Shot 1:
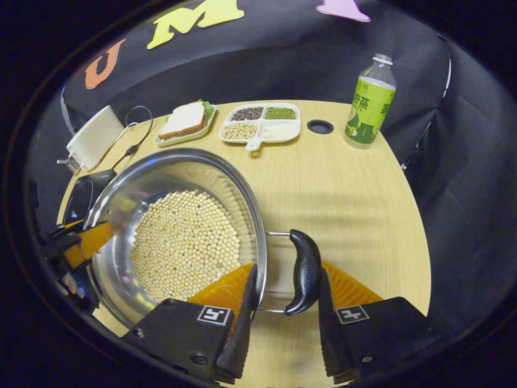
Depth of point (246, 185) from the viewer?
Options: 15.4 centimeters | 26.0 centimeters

15.4 centimeters

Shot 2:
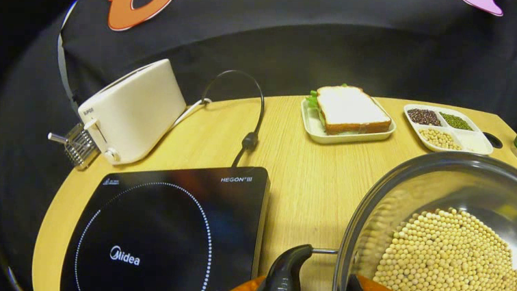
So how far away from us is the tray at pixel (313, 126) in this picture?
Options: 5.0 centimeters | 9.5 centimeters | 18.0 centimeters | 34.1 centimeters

34.1 centimeters

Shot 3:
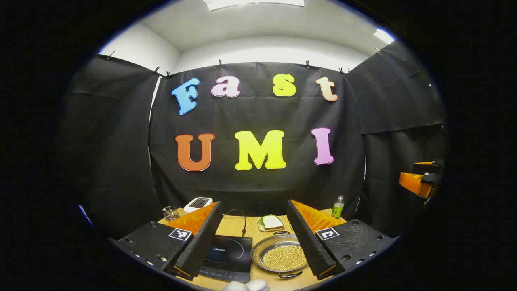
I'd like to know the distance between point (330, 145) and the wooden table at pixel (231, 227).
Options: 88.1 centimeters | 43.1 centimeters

88.1 centimeters

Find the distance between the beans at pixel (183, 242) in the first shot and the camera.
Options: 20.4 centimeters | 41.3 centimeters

20.4 centimeters

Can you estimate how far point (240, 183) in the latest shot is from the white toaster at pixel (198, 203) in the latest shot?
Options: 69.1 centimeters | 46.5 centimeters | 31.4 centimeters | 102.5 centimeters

31.4 centimeters

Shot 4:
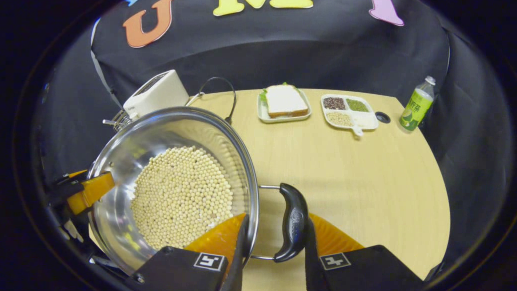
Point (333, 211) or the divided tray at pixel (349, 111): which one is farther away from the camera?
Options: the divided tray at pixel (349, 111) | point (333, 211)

the divided tray at pixel (349, 111)

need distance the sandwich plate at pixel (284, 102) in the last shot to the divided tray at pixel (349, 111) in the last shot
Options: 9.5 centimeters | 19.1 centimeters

19.1 centimeters

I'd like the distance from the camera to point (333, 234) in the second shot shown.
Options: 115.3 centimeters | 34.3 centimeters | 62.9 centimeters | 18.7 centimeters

18.7 centimeters

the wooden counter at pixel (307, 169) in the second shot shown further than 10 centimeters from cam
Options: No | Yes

Yes

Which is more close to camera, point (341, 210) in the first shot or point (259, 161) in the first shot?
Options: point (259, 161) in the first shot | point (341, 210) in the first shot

point (341, 210) in the first shot

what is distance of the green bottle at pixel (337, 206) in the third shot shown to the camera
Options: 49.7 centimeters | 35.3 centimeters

49.7 centimeters

